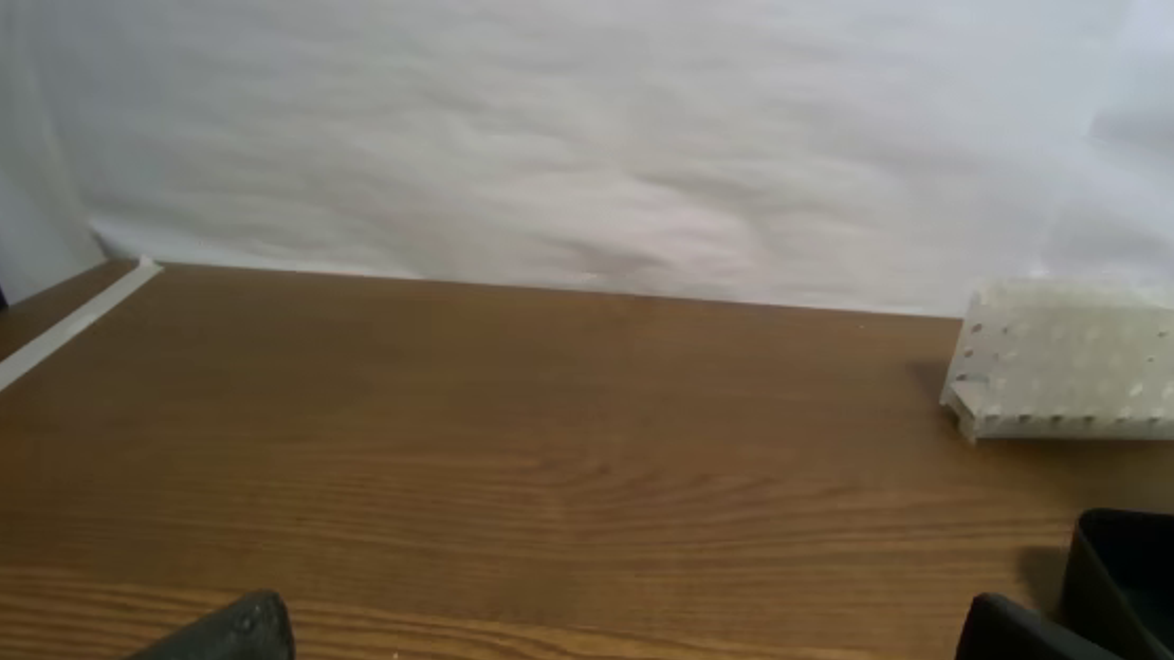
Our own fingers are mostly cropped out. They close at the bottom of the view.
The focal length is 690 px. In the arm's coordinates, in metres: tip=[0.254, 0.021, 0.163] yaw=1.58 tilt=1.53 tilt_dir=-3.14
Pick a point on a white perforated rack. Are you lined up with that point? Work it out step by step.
White perforated rack: at (1101, 369)
Spot straight below the gripper: below the image
Error right in the image ≈ 0.285 m
Error up in the image ≈ 0.325 m
Image right, in the arm's axes = (cos(yaw), sin(yaw)) = (cos(1.58), sin(1.58)) = (-0.009, 1.000)
Image up, in the arm's axes = (-sin(yaw), cos(yaw)) = (-1.000, -0.009)
Move = error right · image right + error up · image up = 0.285 · (-0.009, 1.000) + 0.325 · (-1.000, -0.009) = (-0.328, 0.282) m
Goal = tip + move = (0.254, 0.021) + (-0.328, 0.282) = (-0.074, 0.303) m
Length of the move = √((-0.328)² + 0.282²) = 0.433 m
Lined up (within 0.02 m)? 0.433 ≥ 0.02, so no
